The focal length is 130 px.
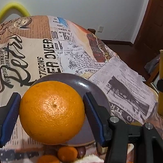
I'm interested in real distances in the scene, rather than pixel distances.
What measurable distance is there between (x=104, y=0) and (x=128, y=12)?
23.35 inches

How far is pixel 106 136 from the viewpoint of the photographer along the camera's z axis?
0.074m

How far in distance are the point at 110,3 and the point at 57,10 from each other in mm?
827

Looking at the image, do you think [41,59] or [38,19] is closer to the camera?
[41,59]

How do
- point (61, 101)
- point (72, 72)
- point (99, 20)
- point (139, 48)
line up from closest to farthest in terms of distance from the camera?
point (61, 101) → point (72, 72) → point (99, 20) → point (139, 48)

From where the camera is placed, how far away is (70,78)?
1.101ft

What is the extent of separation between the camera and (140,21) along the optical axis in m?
1.982

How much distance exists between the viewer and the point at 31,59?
386 millimetres

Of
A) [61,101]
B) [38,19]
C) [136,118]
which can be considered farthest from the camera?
[38,19]

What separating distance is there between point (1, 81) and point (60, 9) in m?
1.369

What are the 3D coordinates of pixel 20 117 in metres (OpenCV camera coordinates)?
(-0.052, 0.034, 0.098)

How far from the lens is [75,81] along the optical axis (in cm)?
33.5

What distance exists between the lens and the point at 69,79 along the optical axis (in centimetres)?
33.3

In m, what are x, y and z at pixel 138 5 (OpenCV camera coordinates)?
(1.098, -1.256, 1.779)

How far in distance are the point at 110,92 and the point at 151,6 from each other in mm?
2179

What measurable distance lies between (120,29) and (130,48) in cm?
46.0

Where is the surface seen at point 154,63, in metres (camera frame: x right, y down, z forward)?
(1.090, -0.205, 1.617)

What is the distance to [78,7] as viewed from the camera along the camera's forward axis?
1.396 m

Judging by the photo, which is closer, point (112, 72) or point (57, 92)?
point (57, 92)

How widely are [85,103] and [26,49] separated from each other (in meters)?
0.385

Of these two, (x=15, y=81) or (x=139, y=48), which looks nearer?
(x=15, y=81)

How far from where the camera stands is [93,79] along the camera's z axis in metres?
0.375

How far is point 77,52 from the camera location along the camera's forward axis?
0.494 meters
